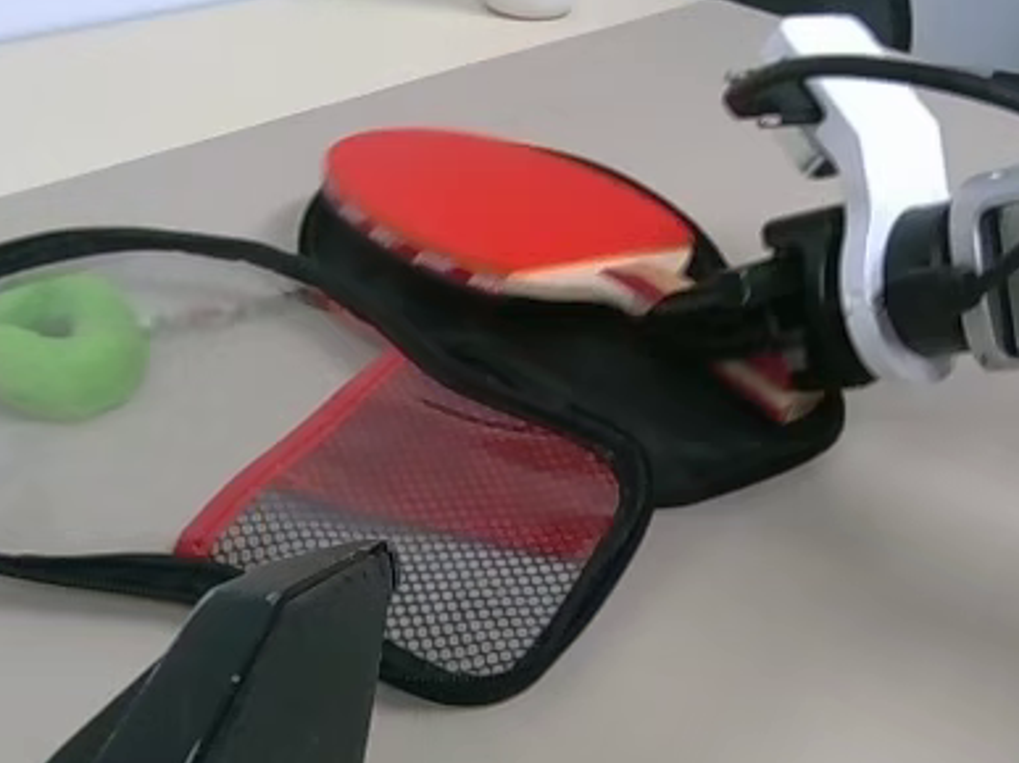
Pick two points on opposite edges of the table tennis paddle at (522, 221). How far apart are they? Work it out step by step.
Actual size ≈ 16.0 cm
Edges: (325, 182), (694, 256)
Size in pixels = √((694 - 325)² + (256 - 182)²) = 376 px
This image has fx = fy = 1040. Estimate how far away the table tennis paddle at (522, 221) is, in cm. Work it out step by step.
Depth = focal length × actual size / size in pixels = 1040 × 16.0 / 376 = 44.3 cm
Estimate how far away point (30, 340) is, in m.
0.357
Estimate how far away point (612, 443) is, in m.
0.346
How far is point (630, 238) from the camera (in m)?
0.428
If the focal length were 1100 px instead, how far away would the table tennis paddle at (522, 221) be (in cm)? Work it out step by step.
Depth = focal length × actual size / size in pixels = 1100 × 16.0 / 376 = 46.8 cm
